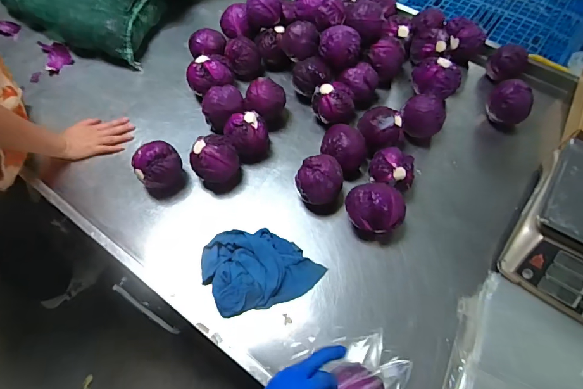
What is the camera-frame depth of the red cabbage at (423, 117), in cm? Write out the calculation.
Opposite edges: (423, 93), (423, 141)
Physical span across the view ≈ 10.7 cm
Span in pixels = 141 - 93 = 48 px
Focal length ≈ 370 px
Depth = focal length · physical span / span in pixels = 370 · 10.7 / 48 = 82.5 cm
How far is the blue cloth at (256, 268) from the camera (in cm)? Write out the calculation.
Opposite edges: (201, 271), (326, 271)
Physical span across the view ≈ 24.5 cm
Span in pixels = 326 - 201 = 125 px
Depth = focal length · physical span / span in pixels = 370 · 24.5 / 125 = 72.5 cm
